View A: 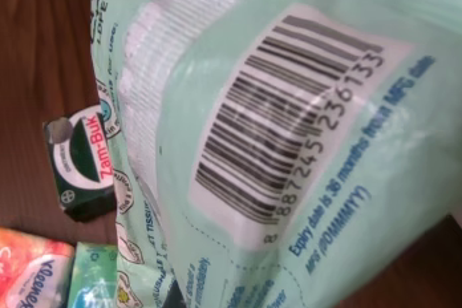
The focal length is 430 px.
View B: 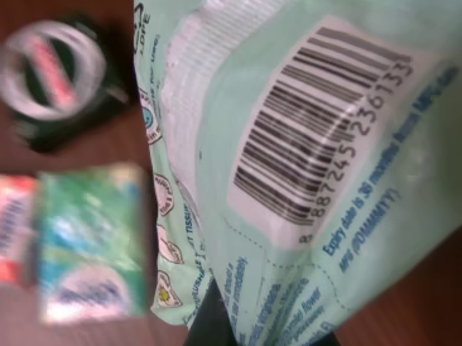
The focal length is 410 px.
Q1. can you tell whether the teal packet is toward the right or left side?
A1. Left

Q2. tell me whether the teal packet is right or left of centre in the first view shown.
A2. Right

